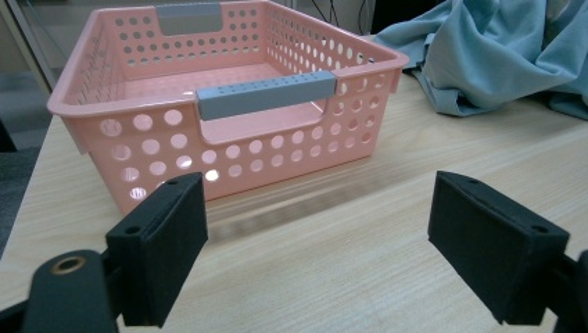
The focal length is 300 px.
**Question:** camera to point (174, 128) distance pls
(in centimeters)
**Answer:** 16.3 centimeters

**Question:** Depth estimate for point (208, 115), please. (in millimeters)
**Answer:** 155 millimeters

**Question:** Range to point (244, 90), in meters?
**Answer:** 0.156 meters

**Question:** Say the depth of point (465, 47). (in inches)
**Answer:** 11.3 inches

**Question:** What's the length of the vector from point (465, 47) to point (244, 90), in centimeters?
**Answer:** 24.2 centimeters

